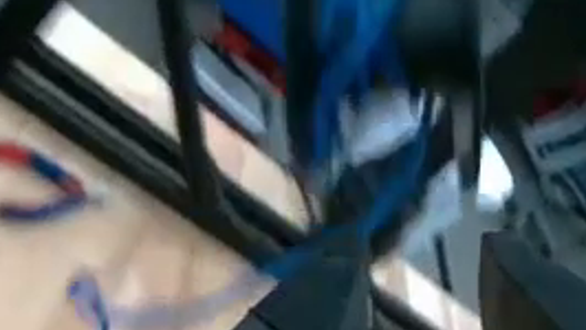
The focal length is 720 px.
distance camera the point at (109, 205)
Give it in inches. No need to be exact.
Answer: 25 in, roughly.
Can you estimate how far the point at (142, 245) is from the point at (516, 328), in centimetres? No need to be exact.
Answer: About 57 cm, straight-line.
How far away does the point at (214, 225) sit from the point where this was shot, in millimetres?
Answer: Estimated at 694 mm.
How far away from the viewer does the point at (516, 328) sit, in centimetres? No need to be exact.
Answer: About 9 cm from the camera.
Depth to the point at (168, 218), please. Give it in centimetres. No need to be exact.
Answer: 67 cm.
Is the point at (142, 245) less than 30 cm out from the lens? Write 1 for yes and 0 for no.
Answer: 0
